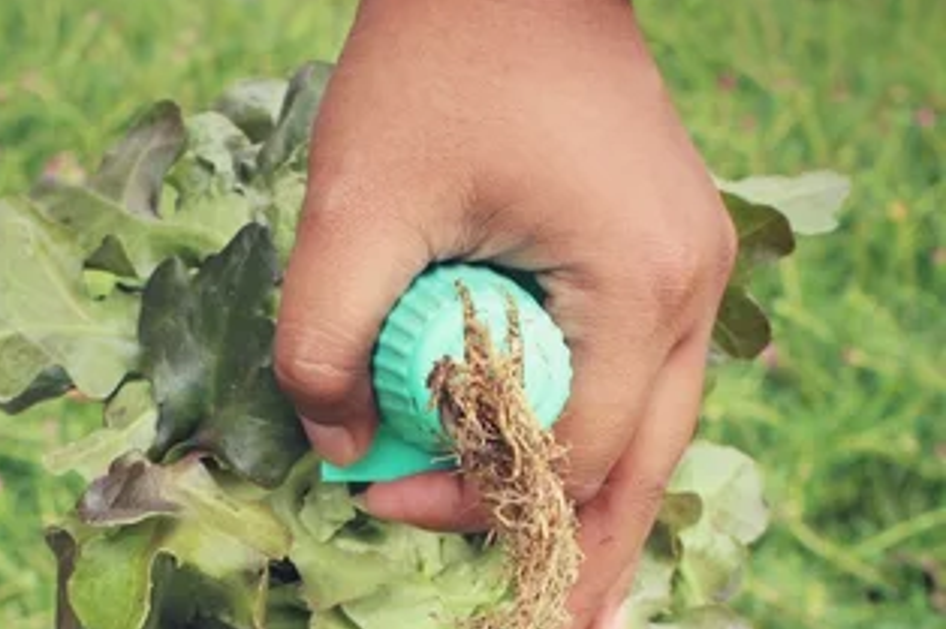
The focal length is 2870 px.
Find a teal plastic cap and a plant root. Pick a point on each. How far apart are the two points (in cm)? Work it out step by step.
Teal plastic cap: pixel (441, 341), depth ≈ 51.3 cm
Plant root: pixel (513, 498), depth ≈ 52.3 cm
Gap in the image plane ≈ 3.1 cm
Depth gap = 52.3 - 51.3 = 1.0 cm
Total distance = √(gap in the image plane² + depth gap²) = √(3.1² + 1.0²) = 3.3 cm
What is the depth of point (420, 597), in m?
0.58
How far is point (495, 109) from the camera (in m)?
0.51
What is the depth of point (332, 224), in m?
0.52
